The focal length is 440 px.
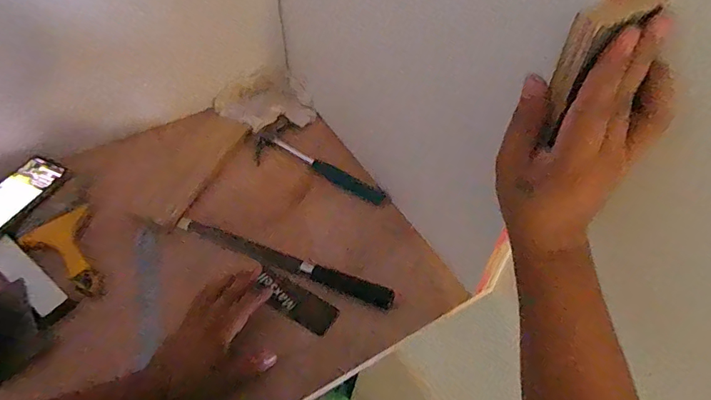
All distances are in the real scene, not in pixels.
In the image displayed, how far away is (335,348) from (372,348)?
0.046 m

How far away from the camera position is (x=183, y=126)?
803mm

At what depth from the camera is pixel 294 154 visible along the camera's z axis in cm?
73.4

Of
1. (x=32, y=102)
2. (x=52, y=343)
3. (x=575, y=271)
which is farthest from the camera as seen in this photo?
(x=32, y=102)

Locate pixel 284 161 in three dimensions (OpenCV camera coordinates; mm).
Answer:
(-118, -63, 725)

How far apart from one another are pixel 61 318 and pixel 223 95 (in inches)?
17.95

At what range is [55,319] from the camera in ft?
1.793

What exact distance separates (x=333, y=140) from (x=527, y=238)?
1.538 feet

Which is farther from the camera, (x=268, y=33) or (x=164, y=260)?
(x=268, y=33)

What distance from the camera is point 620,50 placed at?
0.266 metres

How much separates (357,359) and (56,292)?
15.63 inches

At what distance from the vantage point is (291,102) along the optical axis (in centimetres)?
81.0

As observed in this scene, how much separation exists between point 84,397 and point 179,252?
0.211 meters

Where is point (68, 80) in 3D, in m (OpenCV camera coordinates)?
(-0.462, -0.192, 0.704)

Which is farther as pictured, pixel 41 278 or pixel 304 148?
pixel 304 148

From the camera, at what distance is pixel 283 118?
0.780 meters

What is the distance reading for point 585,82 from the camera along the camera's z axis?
27.6cm

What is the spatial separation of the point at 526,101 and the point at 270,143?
507 millimetres

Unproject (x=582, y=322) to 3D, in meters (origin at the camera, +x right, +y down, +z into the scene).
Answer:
(0.178, 0.096, 0.343)

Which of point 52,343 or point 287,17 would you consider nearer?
point 52,343

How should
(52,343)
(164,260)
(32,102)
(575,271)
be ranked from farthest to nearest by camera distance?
1. (32,102)
2. (164,260)
3. (52,343)
4. (575,271)

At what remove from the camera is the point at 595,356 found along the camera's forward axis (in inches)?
13.25

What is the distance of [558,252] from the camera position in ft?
1.110
